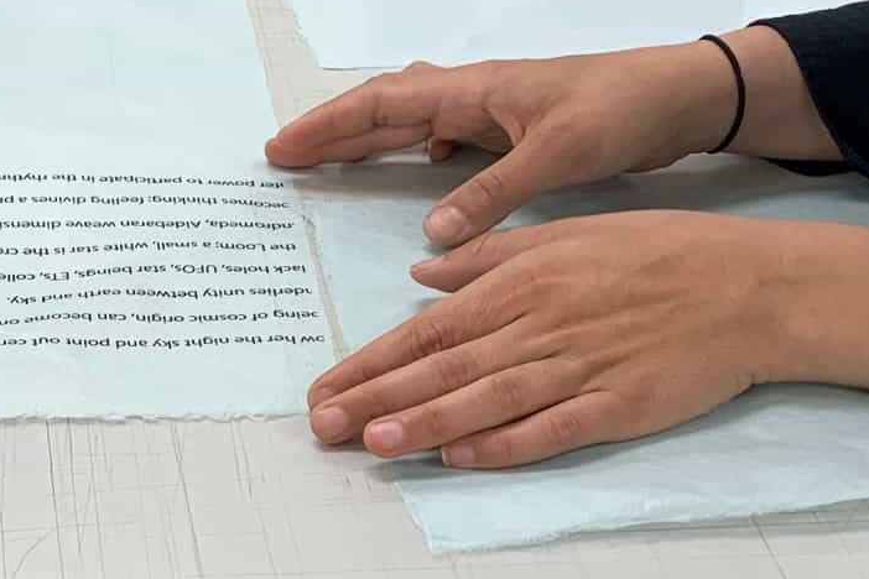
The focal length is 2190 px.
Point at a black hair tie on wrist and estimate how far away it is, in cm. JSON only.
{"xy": [739, 92], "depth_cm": 89.8}
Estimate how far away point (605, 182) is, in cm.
90.9
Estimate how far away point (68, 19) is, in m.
0.98
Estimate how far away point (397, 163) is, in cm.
91.9
